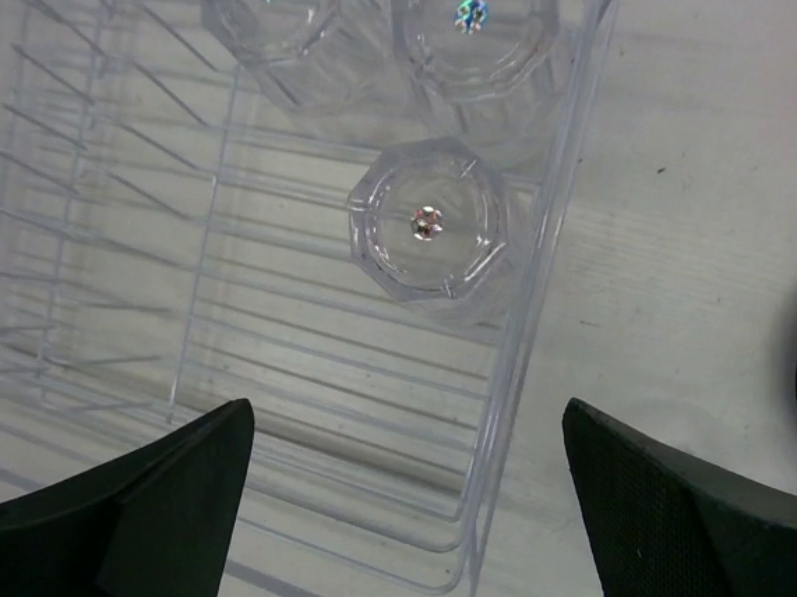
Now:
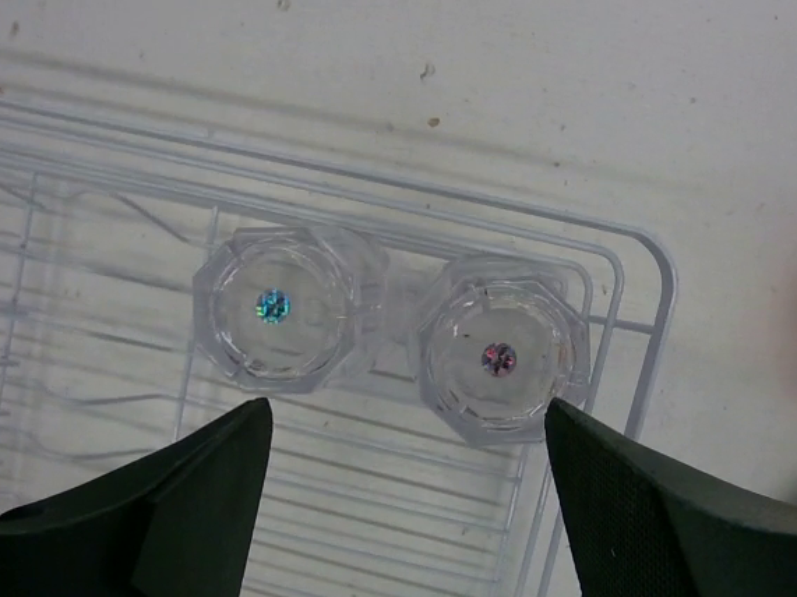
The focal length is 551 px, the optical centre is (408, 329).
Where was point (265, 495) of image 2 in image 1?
[294, 278]
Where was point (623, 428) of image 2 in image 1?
[642, 197]
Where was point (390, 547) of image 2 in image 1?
[405, 326]
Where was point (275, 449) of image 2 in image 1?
[303, 233]
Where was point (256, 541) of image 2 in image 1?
[284, 323]
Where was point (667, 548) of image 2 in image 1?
on the gripper
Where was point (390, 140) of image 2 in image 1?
out of view
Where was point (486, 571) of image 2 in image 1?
[499, 350]
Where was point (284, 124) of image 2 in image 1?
out of view
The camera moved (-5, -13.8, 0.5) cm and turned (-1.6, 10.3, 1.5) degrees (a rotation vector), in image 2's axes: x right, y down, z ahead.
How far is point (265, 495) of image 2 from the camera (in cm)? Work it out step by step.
Match in image 1: (294, 278)
Lens distortion: small
Without the rotation = (294, 278) rotated by (1.6, -10.3, -1.5) degrees = (183, 264)
Disparity in y = 264 − 495 = -231 px
Pixels from centre = 264 − 329 = -65 px
Depth = (focal length × move down − pixels from centre × move ahead) ÷ disparity = (551 × (-13.8) − (-65) × 0.5) ÷ (-231) = (-7603.8 − (-32.5)) ÷ (-231) = -7571.3 ÷ (-231) = 32.8 cm
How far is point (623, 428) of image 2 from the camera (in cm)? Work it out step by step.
Match in image 1: (642, 197)
Lens distortion: small
Without the rotation = (642, 197) rotated by (1.6, -10.3, -1.5) degrees = (530, 184)
Disparity in y = 184 − 428 = -244 px
Pixels from centre = 184 − 329 = -145 px
Depth = (focal length × move down − pixels from centre × move ahead) ÷ disparity = (551 × (-13.8) − (-145) × 0.5) ÷ (-244) = (-7603.8 − (-72.5)) ÷ (-244) = -7531.3 ÷ (-244) = 30.9 cm
